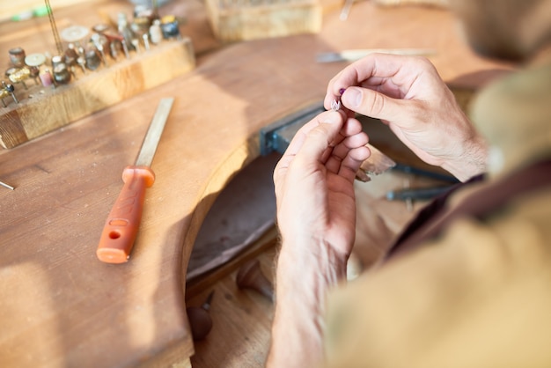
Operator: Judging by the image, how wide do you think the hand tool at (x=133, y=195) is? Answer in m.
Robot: 0.03 meters
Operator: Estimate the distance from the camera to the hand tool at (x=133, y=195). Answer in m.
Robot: 0.81 meters
